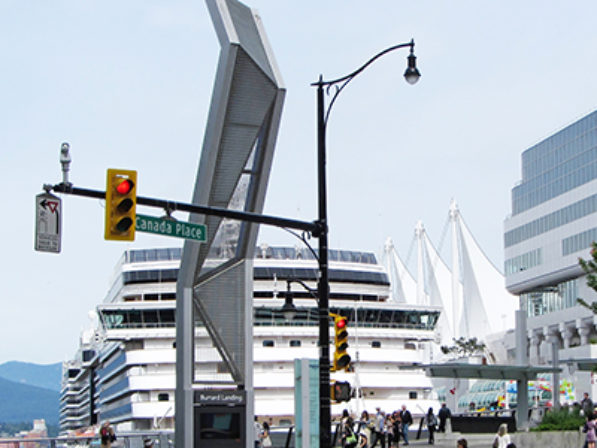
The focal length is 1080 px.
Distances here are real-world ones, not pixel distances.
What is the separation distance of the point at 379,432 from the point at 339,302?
24.1m

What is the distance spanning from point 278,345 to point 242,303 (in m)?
33.0

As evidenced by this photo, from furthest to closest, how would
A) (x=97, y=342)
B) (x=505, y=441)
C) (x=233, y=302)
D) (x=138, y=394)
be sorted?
(x=97, y=342), (x=138, y=394), (x=233, y=302), (x=505, y=441)

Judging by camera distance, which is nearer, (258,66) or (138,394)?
(258,66)

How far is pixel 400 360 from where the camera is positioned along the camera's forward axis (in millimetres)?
60189

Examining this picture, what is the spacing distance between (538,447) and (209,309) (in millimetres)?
13454

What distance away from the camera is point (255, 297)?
6422 cm

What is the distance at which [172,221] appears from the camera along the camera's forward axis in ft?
57.9

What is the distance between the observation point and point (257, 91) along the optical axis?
84.1 ft

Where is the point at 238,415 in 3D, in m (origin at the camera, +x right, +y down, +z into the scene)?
(-1.39, 4.43, 24.99)

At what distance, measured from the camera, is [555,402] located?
4056 cm

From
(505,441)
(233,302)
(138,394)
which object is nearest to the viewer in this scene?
(505,441)

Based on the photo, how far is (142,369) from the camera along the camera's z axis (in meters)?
57.4

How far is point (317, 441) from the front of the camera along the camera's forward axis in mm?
18817

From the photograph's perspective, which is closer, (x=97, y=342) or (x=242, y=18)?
(x=242, y=18)

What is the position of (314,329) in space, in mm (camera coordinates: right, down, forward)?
(868, 5826, 59637)

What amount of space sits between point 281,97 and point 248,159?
1671 millimetres

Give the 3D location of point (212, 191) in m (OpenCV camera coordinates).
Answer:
(-2.03, -0.76, 25.77)

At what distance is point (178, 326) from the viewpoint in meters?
26.3

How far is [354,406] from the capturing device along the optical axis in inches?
2397

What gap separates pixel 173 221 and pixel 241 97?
838 centimetres

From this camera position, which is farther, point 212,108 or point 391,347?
point 391,347

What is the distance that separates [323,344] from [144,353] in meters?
39.3
